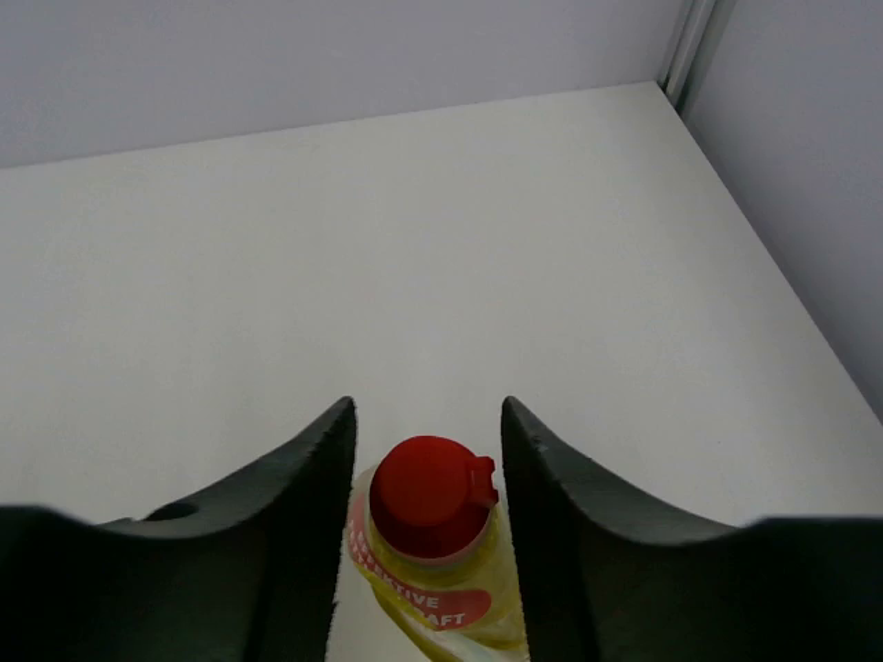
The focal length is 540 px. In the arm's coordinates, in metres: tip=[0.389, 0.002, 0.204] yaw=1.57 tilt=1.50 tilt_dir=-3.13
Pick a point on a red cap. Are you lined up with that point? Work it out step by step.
Red cap: pixel (433, 495)
Where the gripper would land if lowered vertically: (450, 567)
Gap right in the picture ≈ 0.003 m
Gap up in the picture ≈ -0.030 m (as if seen from straight overhead; perspective puts the point's pixel above the landing spot)
Picture right, in the arm's axes = (cos(yaw), sin(yaw)) = (cos(1.57), sin(1.57)) = (0.001, 1.000)
Picture up, in the arm's axes = (-sin(yaw), cos(yaw)) = (-1.000, 0.001)
Move = gap right × picture right + gap up × picture up = 0.003 × (0.001, 1.000) + (-0.030) × (-1.000, 0.001) = (0.030, 0.003) m
Target = tip + move = (0.389, 0.002) + (0.030, 0.003) = (0.419, 0.005) m
Distance to move = √(0.030² + 0.003²) = 0.030 m
Lined up (within 0.02 m)? 0.030 ≥ 0.02, so no
